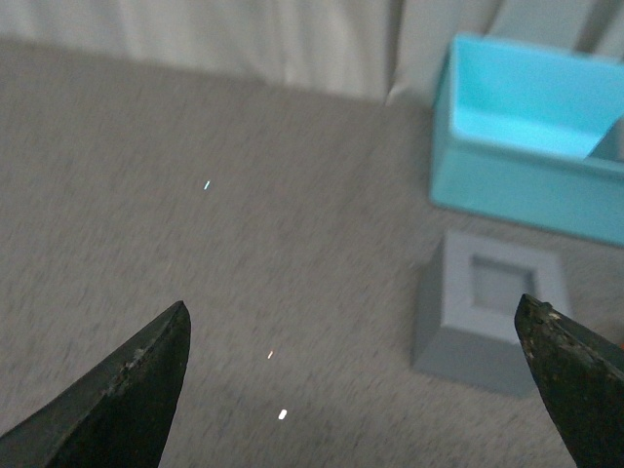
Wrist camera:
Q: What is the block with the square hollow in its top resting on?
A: the brownish-grey surface
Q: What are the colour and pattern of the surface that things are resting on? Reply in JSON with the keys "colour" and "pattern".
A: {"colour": "brownish grey", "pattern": "faint pale flecks"}
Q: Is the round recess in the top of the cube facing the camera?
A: The recess is square, not round.
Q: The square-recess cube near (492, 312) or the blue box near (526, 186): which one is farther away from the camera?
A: blue box
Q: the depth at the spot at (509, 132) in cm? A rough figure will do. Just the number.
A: 56
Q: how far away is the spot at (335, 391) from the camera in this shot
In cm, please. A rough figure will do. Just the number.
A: 31
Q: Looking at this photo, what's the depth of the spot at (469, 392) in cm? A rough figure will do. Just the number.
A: 32
